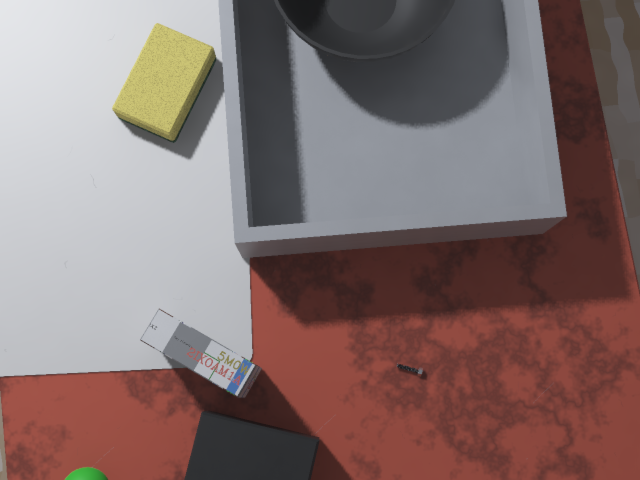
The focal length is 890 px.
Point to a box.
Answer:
[201, 354]

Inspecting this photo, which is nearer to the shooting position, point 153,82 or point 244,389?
point 244,389

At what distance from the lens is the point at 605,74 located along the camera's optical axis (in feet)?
5.258

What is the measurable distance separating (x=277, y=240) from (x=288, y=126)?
5.23 inches

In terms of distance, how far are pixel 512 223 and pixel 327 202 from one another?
0.527ft

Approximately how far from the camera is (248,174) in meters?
0.757

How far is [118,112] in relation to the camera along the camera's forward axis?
762 millimetres

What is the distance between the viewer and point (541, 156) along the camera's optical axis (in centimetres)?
71.4

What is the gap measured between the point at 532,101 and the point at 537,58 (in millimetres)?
34

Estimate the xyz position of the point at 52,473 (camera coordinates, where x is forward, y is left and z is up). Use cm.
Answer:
(73.5, 22.0, -19.2)

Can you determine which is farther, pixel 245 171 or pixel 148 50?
pixel 148 50

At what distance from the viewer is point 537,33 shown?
2.374 feet

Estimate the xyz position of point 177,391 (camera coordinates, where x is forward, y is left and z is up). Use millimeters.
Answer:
(747, 119, -127)

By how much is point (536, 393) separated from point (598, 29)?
105.8 centimetres

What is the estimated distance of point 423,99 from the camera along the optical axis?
0.789 m

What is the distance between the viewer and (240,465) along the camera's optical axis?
2.242 feet

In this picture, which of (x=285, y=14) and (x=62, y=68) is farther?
(x=62, y=68)

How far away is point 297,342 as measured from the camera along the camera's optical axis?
0.755 metres
